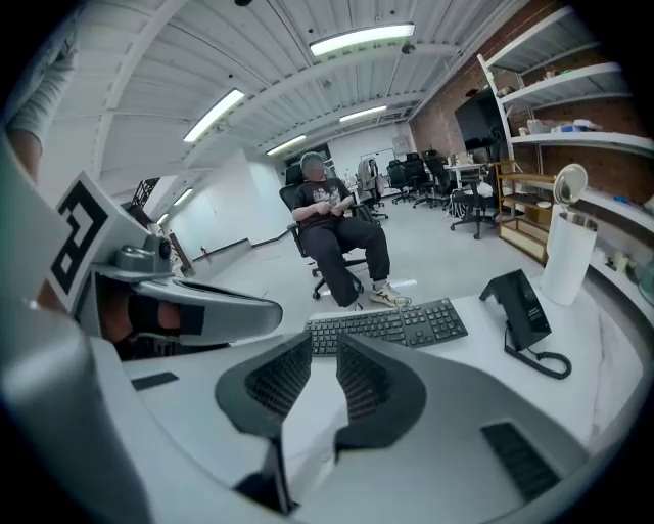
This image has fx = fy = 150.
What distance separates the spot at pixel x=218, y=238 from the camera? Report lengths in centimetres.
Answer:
477.6 centimetres
